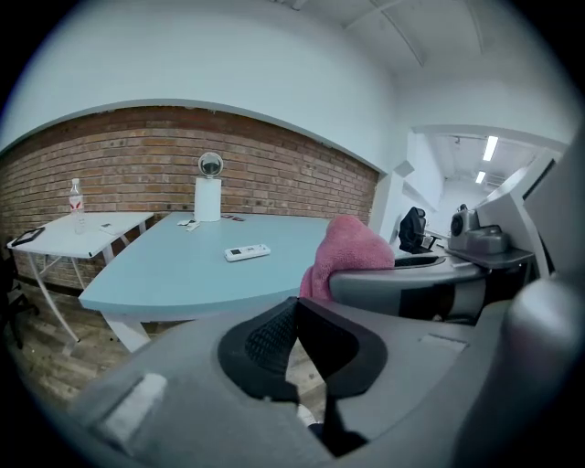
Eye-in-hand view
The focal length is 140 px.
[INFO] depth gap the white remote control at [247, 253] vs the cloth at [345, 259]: 26.1 cm
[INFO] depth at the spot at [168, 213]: 69.5 cm
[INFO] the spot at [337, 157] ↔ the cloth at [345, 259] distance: 136.0 cm
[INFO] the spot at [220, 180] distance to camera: 63.9 cm
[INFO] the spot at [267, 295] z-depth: 25.1 cm
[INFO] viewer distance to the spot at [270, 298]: 25.3 cm
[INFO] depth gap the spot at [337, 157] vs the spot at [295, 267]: 83.5 cm
